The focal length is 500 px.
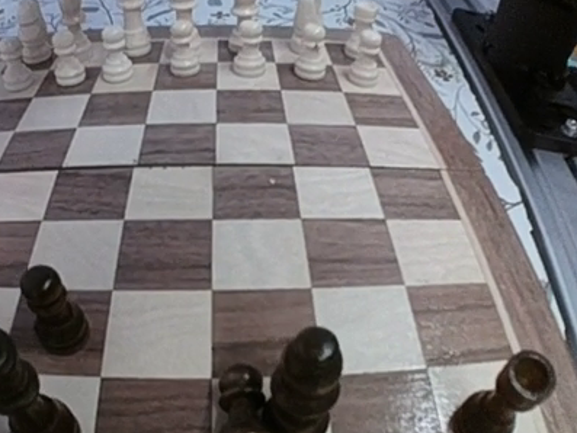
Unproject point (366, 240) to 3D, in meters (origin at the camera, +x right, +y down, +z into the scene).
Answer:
(0.027, 0.008, 0.167)

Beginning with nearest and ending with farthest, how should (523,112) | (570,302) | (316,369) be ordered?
1. (316,369)
2. (570,302)
3. (523,112)

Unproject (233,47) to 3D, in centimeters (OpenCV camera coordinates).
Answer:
(-2.9, -9.2, 25.7)

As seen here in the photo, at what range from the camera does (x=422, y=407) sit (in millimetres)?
125

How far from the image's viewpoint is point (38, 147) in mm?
189

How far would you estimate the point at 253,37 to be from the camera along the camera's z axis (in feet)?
0.75

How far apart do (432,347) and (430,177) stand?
0.260 ft

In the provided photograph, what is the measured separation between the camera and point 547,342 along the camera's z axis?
143 mm

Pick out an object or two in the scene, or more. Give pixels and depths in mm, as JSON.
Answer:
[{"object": "board", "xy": [221, 193], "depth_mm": 177}]

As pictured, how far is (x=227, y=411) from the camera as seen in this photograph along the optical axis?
0.375 feet

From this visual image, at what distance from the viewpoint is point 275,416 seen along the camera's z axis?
105 millimetres

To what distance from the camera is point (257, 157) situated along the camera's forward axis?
0.19 metres

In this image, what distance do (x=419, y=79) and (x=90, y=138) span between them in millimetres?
170

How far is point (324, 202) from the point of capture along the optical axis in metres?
0.18

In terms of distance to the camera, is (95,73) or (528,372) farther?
(95,73)

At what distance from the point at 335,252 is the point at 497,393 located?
0.07 meters

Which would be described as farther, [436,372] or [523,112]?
[523,112]

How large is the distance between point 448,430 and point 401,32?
0.32m
